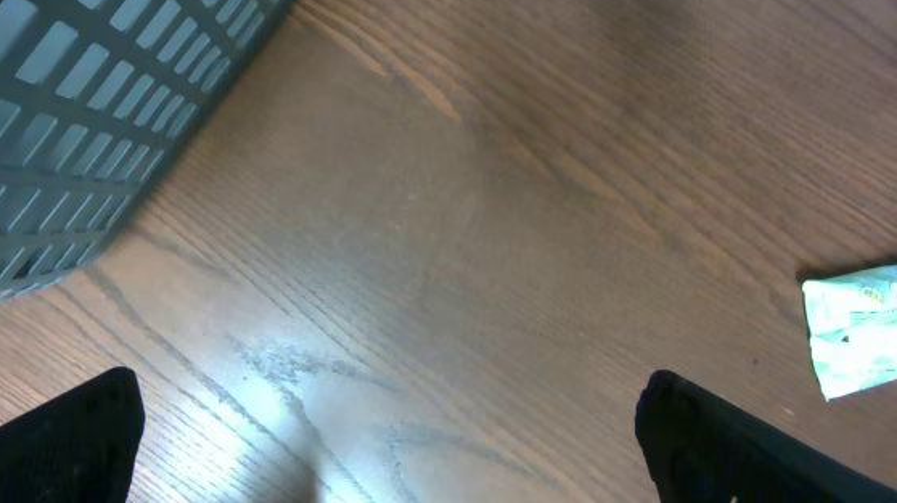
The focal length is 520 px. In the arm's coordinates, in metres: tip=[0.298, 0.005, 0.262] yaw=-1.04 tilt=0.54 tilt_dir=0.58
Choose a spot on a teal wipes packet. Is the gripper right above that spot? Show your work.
Teal wipes packet: pixel (849, 301)
Spot straight below the gripper: (395, 296)
Error right in the image: about 0.311 m
Error up in the image: about 0.000 m
Image right, in the arm's axes = (cos(yaw), sin(yaw)) = (cos(-1.04), sin(-1.04)) = (0.506, -0.862)
Image up, in the arm's axes = (-sin(yaw), cos(yaw)) = (0.862, 0.506)
Move = error right * image right + error up * image up = 0.311 * (0.506, -0.862) + 0.000 * (0.862, 0.506) = (0.157, -0.268) m
Target = tip + move = (0.298, 0.005) + (0.157, -0.268) = (0.455, -0.263) m
Distance to move = sqrt(0.157^2 + (-0.268)^2) = 0.311 m
Lined up (within 0.02 m)? 0.311 >= 0.02, so no
